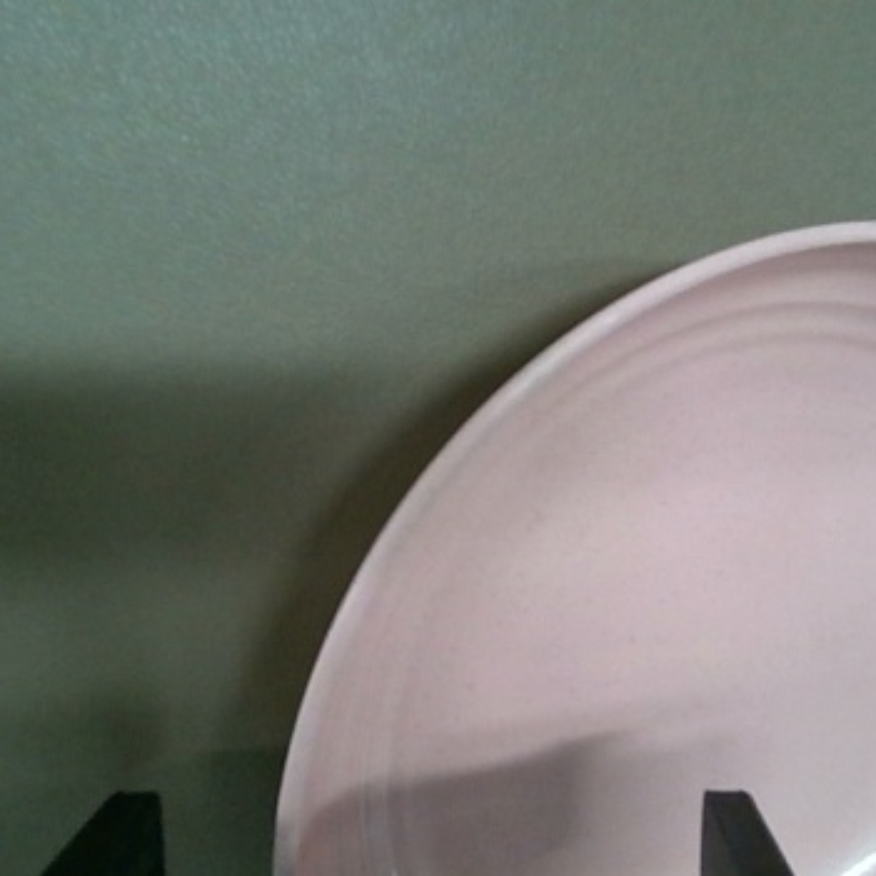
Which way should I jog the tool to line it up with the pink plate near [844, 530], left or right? Right
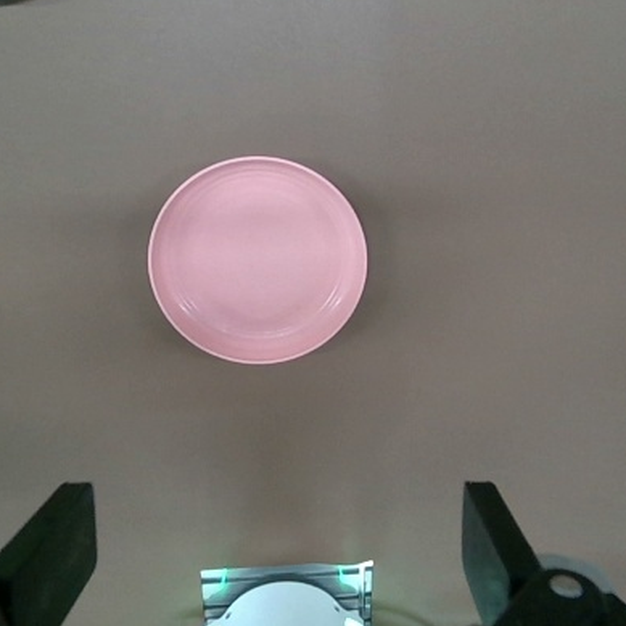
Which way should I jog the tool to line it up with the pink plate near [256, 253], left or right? Left
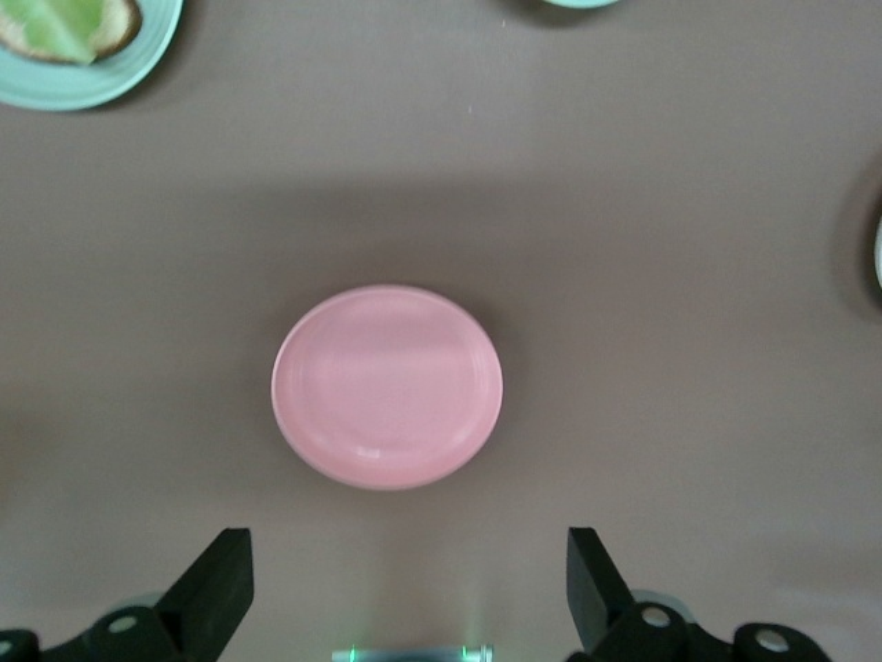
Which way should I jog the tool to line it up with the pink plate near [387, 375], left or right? Left
